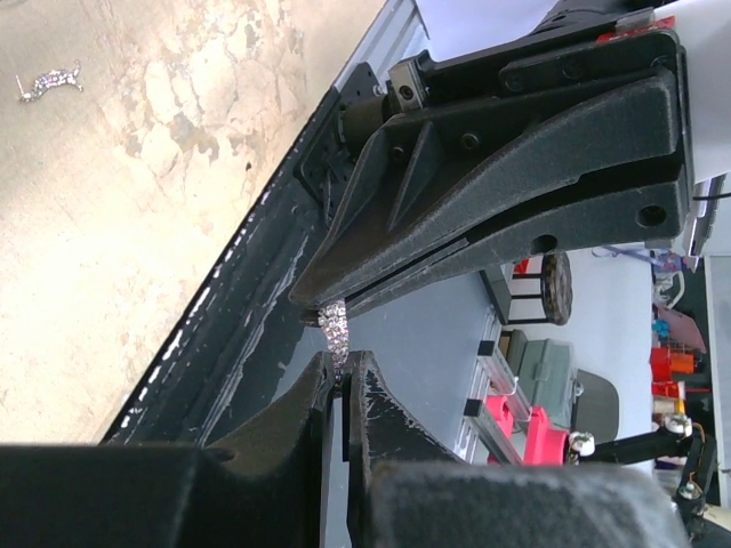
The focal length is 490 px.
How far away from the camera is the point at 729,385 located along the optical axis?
2.460 m

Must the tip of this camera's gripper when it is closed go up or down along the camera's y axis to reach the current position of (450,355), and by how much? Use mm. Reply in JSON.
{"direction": "down", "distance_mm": 99}

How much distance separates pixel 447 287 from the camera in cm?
74.7

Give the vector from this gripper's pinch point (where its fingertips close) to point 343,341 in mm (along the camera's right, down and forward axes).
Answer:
(-2, -5, 6)

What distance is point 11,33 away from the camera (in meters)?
0.283

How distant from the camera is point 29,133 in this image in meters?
0.288

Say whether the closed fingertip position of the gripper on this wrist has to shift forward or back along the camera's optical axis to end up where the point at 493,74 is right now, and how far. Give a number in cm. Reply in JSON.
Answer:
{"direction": "forward", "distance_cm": 2.0}

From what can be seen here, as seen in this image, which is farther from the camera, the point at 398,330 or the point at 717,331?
the point at 717,331

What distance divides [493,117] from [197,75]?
307 mm

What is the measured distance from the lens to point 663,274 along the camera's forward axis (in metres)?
2.713

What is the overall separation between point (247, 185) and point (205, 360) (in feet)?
0.505

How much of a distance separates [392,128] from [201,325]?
0.256 metres

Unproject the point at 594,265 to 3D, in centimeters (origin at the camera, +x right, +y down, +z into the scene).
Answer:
(126.8, -4.7, 268.4)

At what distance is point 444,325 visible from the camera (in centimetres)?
73.4

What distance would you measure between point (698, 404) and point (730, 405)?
13.7 centimetres

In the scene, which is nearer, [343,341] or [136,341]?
[343,341]

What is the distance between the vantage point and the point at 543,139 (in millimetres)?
142

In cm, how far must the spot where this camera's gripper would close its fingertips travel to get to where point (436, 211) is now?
5.3

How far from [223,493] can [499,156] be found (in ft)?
0.426

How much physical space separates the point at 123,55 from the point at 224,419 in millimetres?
275

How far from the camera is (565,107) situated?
0.149 meters

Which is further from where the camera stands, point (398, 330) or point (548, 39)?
point (398, 330)

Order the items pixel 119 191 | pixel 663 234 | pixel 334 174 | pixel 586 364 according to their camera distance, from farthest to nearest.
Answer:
pixel 586 364, pixel 334 174, pixel 119 191, pixel 663 234

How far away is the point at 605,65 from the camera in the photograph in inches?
5.48

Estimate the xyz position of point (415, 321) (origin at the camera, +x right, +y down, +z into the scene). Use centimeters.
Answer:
(6.7, 6.4, 66.0)

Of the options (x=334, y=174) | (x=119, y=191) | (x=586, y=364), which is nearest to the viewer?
(x=119, y=191)

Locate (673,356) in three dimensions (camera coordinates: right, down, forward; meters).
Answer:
(1.652, 0.444, 2.578)
